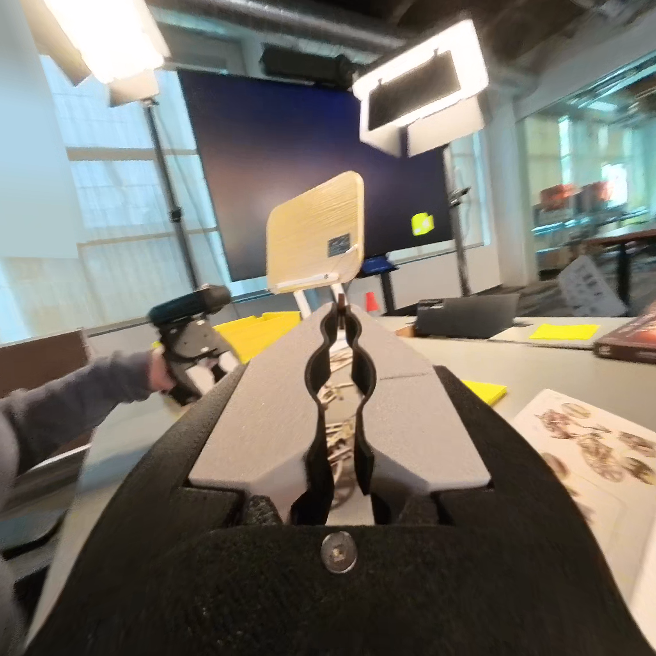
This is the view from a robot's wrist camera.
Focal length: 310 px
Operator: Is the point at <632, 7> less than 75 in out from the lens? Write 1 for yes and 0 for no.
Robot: 0
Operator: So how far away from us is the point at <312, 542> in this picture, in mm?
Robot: 51 mm
